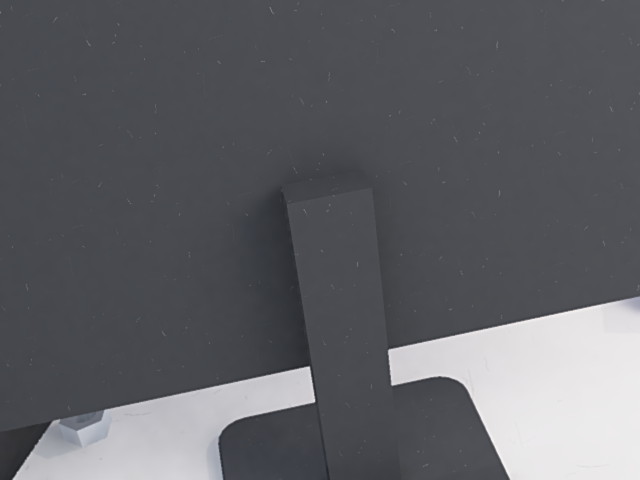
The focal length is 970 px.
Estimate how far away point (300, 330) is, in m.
0.694
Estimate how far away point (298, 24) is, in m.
0.574
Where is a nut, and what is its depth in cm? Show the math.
Position in the image: (86, 428)
Edge pixels: (63, 435), (109, 425)
Size in pixels = √((109 - 63)² + (435 - 425)²) = 47 px
Real size ≈ 4.0 cm
Depth = focal length · real size / size in pixels = 970 · 4.0 / 47 = 82.6 cm
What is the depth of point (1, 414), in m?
0.684
